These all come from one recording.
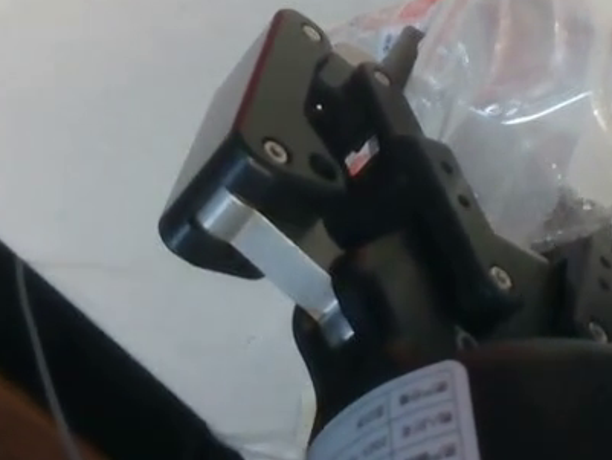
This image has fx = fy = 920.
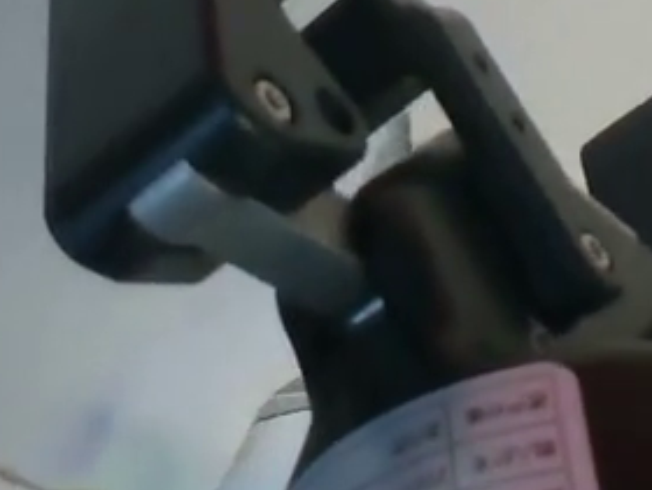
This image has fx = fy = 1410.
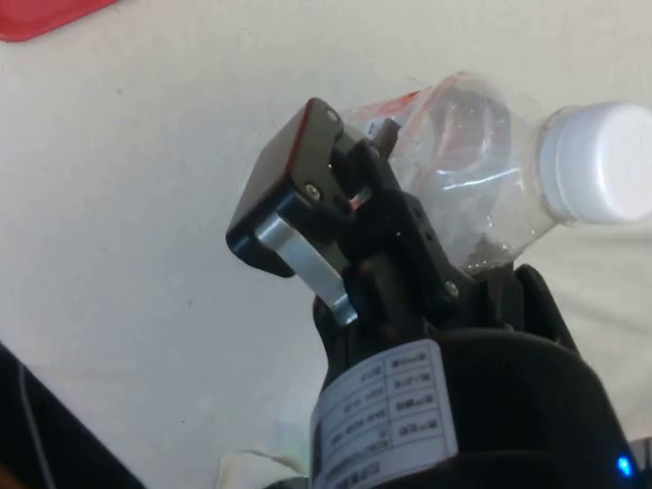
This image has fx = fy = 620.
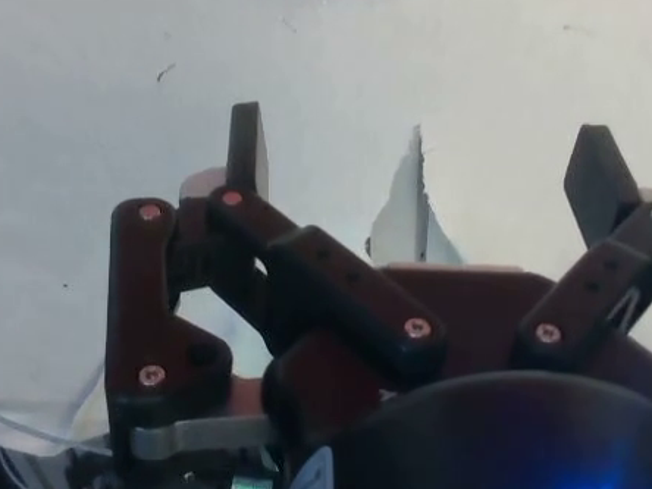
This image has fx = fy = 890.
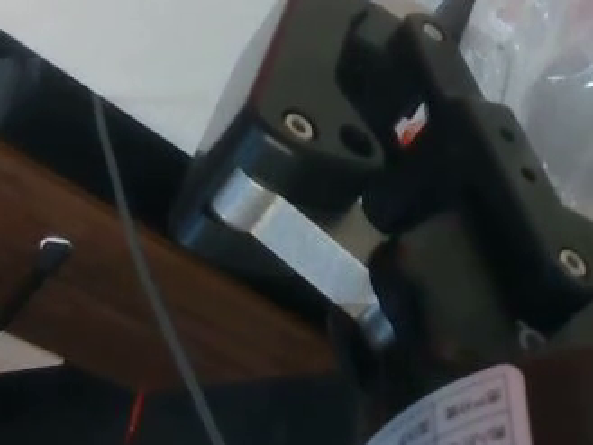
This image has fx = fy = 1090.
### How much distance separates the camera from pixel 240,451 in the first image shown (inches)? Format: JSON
{"answer_in": 40.2}

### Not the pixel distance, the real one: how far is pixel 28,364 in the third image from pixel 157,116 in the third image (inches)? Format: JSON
{"answer_in": 14.4}

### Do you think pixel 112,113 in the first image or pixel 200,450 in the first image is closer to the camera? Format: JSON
{"answer": "pixel 112,113 in the first image"}

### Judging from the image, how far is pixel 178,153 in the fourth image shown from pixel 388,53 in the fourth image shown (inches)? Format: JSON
{"answer_in": 5.7}

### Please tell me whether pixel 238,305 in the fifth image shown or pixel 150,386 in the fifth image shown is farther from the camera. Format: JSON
{"answer": "pixel 150,386 in the fifth image shown"}

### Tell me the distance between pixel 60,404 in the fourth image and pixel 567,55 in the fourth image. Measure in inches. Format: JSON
{"answer_in": 19.6}

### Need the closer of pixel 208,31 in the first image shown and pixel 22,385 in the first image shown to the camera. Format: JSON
{"answer": "pixel 208,31 in the first image shown"}

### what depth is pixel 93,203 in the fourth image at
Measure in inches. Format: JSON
{"answer_in": 23.0}

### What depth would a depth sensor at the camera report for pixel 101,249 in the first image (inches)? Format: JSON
{"answer_in": 31.1}

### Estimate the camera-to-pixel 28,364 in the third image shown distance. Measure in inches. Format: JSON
{"answer_in": 28.9}

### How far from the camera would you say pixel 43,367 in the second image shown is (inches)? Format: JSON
{"answer_in": 24.2}

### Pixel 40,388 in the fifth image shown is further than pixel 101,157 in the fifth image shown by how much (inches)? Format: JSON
{"answer_in": 25.7}

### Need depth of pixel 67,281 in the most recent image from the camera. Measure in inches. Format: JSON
{"answer_in": 47.7}

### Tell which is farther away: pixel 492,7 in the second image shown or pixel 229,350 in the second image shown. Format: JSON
{"answer": "pixel 229,350 in the second image shown"}

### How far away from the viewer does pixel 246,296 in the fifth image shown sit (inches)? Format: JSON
{"answer_in": 46.0}

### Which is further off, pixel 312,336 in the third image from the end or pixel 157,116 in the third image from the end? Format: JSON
{"answer": "pixel 312,336 in the third image from the end"}

